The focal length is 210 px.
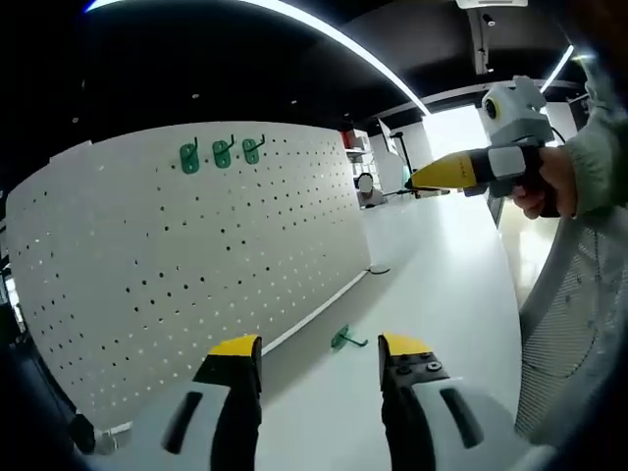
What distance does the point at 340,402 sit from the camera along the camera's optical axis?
175mm

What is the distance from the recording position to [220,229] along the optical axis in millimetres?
261

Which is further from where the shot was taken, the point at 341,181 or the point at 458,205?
the point at 458,205

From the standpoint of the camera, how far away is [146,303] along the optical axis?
7.03 inches

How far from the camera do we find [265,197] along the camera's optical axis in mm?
316

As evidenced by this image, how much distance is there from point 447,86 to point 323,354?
214.15 inches

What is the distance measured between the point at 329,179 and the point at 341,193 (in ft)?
0.162

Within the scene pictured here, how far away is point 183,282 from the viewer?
0.717 feet

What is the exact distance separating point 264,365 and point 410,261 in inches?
16.64

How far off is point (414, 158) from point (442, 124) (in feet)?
4.465

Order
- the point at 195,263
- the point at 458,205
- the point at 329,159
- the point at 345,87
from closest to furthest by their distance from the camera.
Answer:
the point at 195,263
the point at 329,159
the point at 458,205
the point at 345,87

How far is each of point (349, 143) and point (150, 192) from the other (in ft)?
16.405

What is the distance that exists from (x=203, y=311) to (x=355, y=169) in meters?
4.360

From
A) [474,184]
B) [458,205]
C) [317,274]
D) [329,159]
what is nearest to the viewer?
[474,184]

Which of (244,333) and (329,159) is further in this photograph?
(329,159)

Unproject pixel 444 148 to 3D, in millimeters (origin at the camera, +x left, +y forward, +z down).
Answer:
(-3364, 4413, -2436)

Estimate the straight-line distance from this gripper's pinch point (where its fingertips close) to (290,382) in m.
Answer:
0.170

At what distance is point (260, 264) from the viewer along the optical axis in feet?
1.002

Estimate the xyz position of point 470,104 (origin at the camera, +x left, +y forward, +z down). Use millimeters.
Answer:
(-4134, 3547, -3670)

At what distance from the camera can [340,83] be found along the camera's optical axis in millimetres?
2796

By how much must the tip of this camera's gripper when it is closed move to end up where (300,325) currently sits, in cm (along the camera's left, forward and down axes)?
(2.8, 22.7, 10.3)

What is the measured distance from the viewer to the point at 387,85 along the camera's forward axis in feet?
10.092

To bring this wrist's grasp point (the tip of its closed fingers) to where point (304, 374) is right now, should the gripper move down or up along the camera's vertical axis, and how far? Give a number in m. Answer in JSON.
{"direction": "down", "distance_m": 0.128}

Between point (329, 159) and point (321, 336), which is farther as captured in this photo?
point (329, 159)

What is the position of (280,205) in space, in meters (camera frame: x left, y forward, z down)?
(0.062, 0.337, -0.057)

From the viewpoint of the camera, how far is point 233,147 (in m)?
0.274

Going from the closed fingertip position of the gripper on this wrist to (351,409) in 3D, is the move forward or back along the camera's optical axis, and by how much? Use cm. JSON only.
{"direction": "forward", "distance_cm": 3.7}
